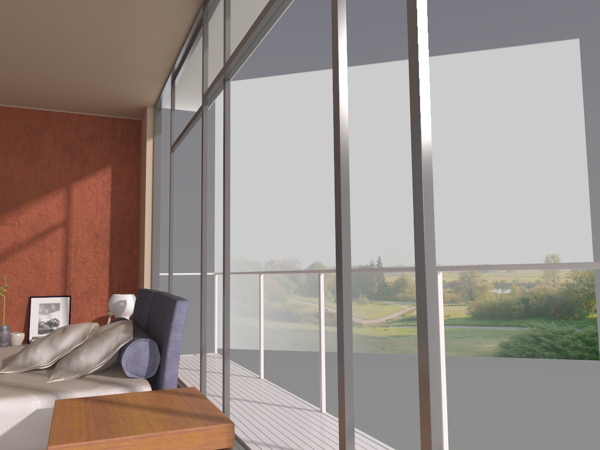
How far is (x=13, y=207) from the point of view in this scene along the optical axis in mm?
6300

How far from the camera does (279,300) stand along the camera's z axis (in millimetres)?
23470

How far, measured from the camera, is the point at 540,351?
20.3 meters

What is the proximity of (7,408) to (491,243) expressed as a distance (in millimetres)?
21041

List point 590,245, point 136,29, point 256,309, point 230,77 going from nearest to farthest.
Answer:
point 230,77, point 136,29, point 590,245, point 256,309

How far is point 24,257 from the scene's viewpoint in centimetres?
630

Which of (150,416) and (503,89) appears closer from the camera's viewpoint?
(150,416)

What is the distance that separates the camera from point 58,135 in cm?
657

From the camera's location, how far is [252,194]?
79.7 feet

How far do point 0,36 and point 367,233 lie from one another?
18989 mm

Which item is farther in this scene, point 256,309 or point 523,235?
point 256,309

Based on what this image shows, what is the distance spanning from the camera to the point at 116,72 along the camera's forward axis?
212 inches

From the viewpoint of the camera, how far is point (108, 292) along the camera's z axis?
664 centimetres

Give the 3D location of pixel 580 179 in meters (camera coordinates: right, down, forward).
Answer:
(11.04, -1.81, 20.42)

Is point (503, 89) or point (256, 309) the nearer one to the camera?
point (503, 89)

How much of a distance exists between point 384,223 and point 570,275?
7.51m

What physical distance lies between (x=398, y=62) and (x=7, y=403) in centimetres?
2290

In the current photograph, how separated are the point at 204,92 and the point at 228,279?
1508 mm

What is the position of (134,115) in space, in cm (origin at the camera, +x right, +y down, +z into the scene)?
(-218, -144, 685)

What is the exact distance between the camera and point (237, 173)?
24593mm

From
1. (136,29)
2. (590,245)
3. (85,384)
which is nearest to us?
(85,384)

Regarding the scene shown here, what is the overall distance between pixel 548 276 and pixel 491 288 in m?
2.20

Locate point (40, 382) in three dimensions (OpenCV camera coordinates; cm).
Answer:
(-120, 73, 240)
